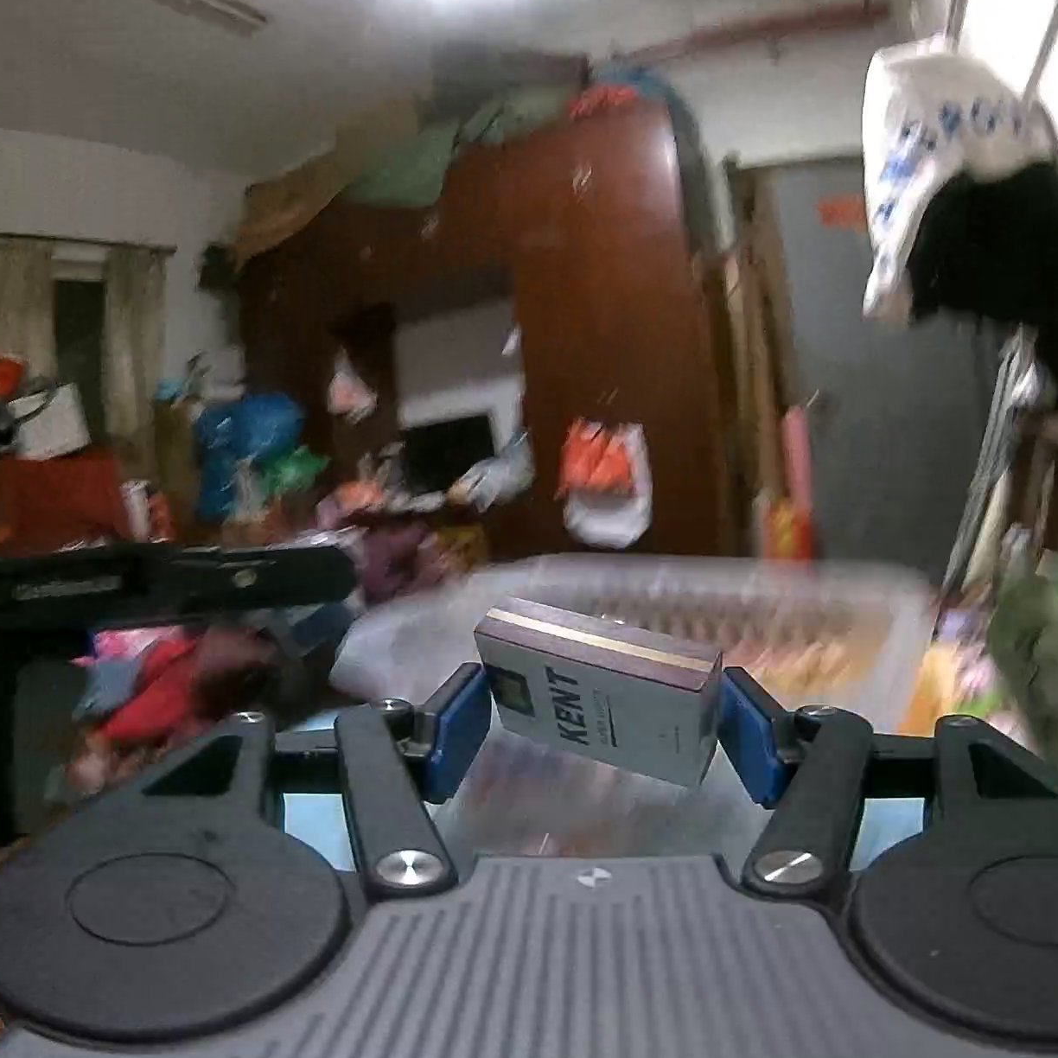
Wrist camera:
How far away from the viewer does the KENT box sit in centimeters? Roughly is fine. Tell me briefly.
Looks like 12 cm.
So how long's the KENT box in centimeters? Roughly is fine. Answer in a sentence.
That's around 5 cm.
